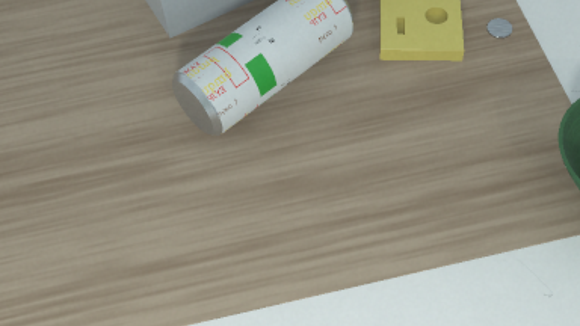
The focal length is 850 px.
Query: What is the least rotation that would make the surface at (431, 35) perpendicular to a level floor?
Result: about 90 deg
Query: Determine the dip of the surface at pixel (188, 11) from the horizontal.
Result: about 90 deg
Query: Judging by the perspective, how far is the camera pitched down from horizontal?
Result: about 58 deg
